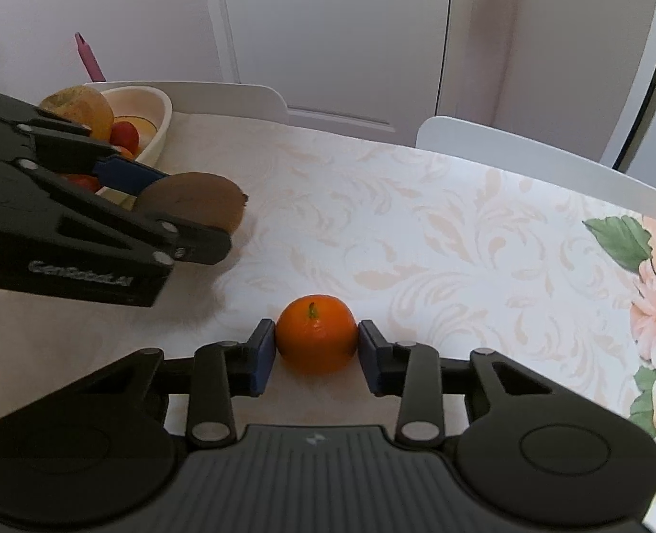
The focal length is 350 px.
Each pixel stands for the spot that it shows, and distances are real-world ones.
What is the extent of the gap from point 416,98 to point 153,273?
1.178 m

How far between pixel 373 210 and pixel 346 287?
0.193ft

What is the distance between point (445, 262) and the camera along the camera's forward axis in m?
0.198

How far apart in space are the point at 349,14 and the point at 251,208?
1.011 m

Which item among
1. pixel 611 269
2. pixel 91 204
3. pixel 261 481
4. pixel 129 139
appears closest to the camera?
pixel 261 481

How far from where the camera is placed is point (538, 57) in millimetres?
502

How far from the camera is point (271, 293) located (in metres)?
0.190

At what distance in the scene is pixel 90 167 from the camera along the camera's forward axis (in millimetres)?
152

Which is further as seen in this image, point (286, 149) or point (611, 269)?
point (286, 149)

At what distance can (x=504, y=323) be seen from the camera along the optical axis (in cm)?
17.5

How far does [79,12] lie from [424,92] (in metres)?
1.069

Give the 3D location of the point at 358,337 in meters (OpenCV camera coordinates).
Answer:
(0.012, 0.028, 0.138)

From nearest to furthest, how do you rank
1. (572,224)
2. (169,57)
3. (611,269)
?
(611,269) < (572,224) < (169,57)

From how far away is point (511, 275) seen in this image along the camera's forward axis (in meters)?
0.192

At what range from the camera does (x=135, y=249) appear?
99mm

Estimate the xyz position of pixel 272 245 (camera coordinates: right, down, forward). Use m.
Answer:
(-0.033, -0.012, 0.209)

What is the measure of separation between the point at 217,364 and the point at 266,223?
0.467ft

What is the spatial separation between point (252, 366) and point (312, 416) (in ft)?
0.220

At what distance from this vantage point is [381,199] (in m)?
0.228

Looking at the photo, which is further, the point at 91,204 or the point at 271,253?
the point at 271,253

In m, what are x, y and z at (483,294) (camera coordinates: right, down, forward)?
(0.087, 0.016, 0.186)

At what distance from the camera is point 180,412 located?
14.3 centimetres

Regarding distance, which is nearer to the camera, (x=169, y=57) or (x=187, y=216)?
(x=187, y=216)
